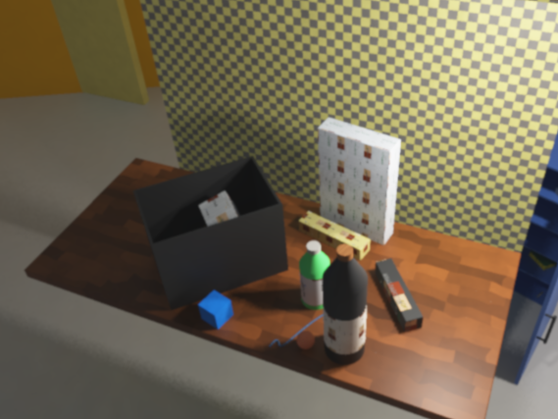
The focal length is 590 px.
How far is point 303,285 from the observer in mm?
1336

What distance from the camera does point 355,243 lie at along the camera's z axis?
1.470 meters

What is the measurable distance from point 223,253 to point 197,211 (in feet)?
0.643

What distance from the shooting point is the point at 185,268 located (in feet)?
4.390

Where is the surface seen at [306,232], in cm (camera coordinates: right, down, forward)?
(7.2, 5.9, 155.4)

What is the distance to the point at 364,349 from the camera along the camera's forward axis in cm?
128.0

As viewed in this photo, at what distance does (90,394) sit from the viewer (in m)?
2.266

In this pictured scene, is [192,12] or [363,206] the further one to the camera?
[192,12]

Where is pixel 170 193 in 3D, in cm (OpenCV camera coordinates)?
(-26.3, -3.8, 143.8)

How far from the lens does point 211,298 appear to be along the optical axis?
4.453ft

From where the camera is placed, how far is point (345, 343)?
1.211 m

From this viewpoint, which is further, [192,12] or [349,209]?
[192,12]

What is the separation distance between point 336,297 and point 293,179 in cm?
85.8

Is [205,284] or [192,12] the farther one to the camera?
[192,12]

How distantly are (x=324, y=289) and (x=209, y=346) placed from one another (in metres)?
1.359

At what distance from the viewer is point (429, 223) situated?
1805mm

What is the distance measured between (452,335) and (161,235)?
74.4cm
